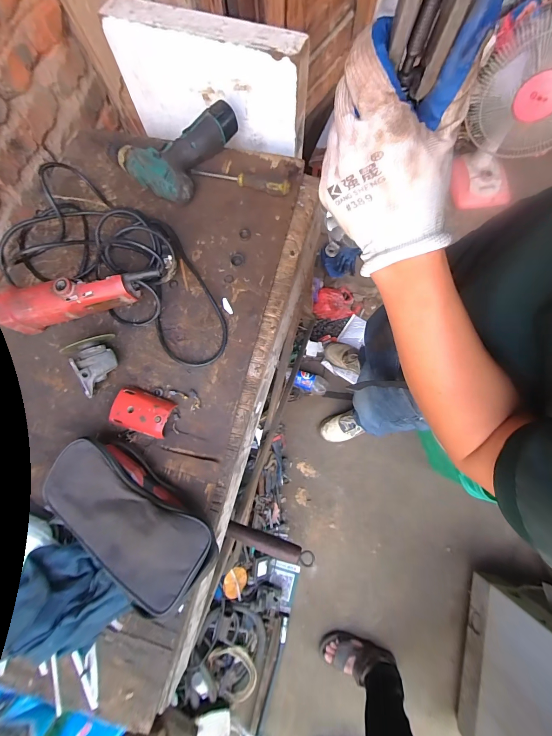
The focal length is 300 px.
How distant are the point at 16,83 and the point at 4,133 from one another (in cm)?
9.3

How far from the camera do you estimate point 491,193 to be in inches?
51.06

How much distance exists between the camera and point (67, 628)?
1.209 feet

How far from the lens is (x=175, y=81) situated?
21.97 inches

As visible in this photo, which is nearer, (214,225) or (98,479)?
(98,479)

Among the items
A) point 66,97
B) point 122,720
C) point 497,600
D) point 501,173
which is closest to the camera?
point 122,720

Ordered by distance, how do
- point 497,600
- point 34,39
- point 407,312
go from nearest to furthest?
1. point 407,312
2. point 34,39
3. point 497,600

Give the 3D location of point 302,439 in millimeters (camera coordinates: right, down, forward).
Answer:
(109, 293, 1229)

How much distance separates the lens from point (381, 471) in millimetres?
1230

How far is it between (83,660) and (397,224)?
627 mm

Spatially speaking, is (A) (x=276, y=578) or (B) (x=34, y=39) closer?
(B) (x=34, y=39)

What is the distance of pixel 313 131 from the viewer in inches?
44.74

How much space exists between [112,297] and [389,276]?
40.0 cm

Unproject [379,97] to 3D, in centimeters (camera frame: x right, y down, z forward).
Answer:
(5.7, -14.9, 16.6)

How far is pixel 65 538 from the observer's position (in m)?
0.433

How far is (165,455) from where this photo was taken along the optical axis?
0.457m

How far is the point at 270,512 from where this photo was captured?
3.647 ft

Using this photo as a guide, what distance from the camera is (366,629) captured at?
3.486ft

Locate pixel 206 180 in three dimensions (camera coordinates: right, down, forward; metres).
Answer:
(-0.127, -0.342, 0.548)

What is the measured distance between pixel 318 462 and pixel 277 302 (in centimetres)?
87.4

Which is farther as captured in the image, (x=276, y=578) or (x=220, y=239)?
(x=276, y=578)

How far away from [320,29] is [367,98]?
3.556 ft

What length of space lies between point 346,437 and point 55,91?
125.7cm
